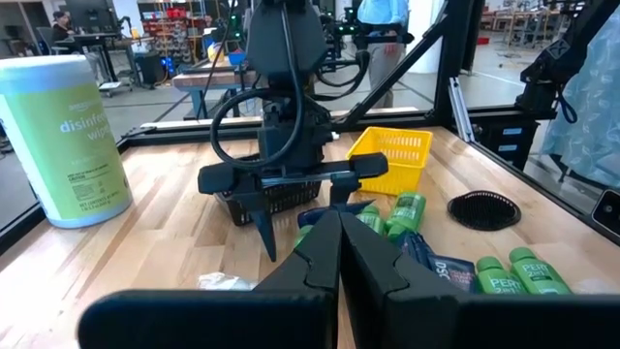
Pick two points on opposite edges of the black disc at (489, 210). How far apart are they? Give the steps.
True size ≈ 9.2 cm
Edge pixels: (448, 210), (519, 210)
Size in pixels = 519 - 448 = 71 px
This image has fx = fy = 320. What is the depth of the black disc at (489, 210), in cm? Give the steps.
Depth = focal length × true size / size in pixels = 320 × 9.2 / 71 = 41.5 cm
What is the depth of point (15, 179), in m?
2.522
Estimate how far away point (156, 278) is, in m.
0.335
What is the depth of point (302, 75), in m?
0.249
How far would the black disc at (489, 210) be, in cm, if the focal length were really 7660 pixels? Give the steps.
Depth = focal length × true size / size in pixels = 7660 × 9.2 / 71 = 992.6 cm
